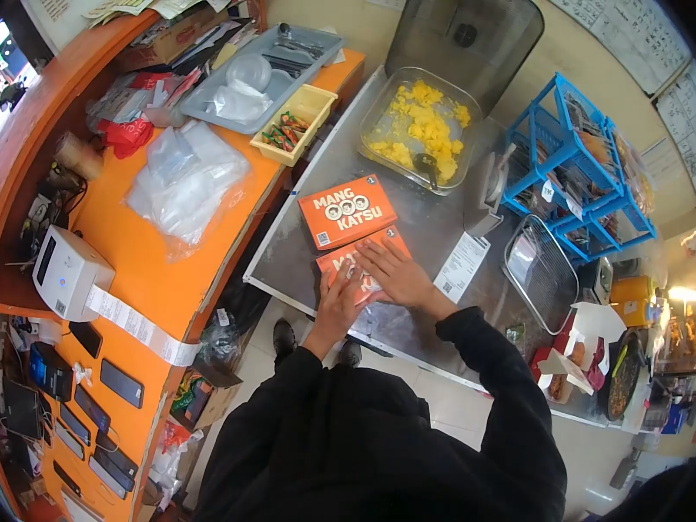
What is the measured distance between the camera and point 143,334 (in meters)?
0.49

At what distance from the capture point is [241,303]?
110.2 centimetres

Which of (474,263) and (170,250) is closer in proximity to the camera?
(170,250)

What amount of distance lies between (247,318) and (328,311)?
2.583ft

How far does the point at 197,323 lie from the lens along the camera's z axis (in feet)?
1.76

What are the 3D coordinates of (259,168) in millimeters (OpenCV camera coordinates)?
(-221, -236, 628)

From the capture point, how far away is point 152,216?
0.52 m

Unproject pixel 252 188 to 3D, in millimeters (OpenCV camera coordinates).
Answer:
(-225, -173, 594)

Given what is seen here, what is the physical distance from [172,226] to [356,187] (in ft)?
1.44

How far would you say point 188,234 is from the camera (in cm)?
53.9

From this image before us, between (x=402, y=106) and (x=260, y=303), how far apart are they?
1012mm

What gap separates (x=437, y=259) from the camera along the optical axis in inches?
23.22

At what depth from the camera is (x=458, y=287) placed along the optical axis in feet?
1.90

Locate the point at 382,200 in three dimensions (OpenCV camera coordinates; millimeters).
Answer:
(71, -121, 532)

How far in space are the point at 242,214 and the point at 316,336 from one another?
32.0 centimetres

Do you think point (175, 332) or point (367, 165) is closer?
point (175, 332)

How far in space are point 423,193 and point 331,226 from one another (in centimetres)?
25.9

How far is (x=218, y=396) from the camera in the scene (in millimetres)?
826

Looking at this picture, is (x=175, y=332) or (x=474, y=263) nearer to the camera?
(x=175, y=332)

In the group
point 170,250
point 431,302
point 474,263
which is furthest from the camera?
point 474,263

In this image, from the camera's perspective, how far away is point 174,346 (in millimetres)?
490

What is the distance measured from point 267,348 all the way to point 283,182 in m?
0.82

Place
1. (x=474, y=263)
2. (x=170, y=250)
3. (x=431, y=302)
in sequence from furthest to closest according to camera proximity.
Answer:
(x=474, y=263), (x=170, y=250), (x=431, y=302)
